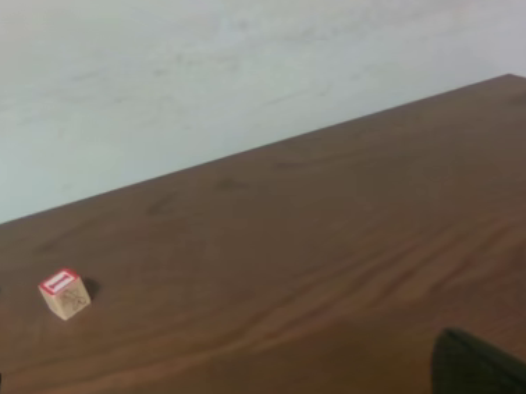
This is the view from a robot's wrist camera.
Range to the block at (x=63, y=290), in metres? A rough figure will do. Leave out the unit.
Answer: 0.40
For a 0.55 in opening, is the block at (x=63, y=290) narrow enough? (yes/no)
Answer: no
